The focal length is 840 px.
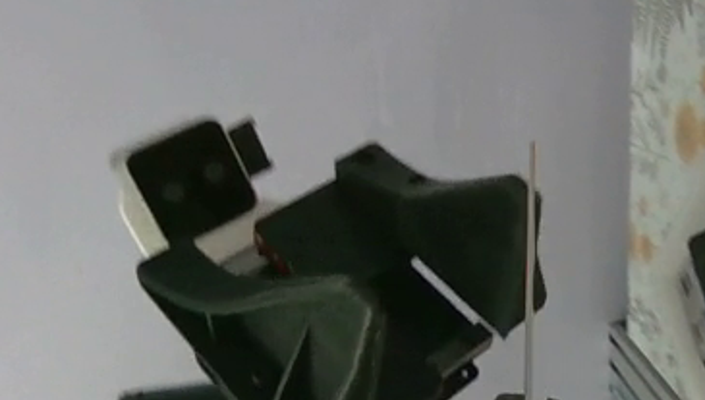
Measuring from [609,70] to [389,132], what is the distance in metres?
0.204

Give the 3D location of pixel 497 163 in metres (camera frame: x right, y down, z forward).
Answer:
(0.132, -0.034, 0.760)

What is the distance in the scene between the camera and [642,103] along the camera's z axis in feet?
2.241

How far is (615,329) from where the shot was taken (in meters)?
0.815

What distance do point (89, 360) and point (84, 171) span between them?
17.2 cm

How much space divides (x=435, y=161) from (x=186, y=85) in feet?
0.695

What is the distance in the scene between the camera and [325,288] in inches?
9.01

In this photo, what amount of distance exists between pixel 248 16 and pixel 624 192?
36.7 cm

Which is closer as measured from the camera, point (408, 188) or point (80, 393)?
point (408, 188)

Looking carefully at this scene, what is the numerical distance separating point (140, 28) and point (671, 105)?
0.416 metres

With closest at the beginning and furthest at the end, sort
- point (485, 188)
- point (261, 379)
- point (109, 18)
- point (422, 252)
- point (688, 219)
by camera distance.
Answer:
point (485, 188), point (261, 379), point (422, 252), point (688, 219), point (109, 18)

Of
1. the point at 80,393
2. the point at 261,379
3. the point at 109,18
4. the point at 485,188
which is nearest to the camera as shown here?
the point at 485,188

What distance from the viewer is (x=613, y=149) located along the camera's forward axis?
0.761 metres

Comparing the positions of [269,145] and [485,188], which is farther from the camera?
[269,145]

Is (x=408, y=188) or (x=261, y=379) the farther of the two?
(x=408, y=188)

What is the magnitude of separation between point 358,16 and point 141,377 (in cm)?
37.5

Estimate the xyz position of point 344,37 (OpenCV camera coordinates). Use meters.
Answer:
(-0.002, -0.132, 0.724)

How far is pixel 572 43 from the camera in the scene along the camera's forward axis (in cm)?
73.0

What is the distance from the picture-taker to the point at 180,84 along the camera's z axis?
0.727 metres

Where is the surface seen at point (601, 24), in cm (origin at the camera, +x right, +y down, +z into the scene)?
(21.8, -15.5, 72.6)

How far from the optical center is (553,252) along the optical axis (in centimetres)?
79.1

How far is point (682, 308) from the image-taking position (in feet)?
1.523

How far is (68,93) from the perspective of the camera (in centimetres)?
72.5
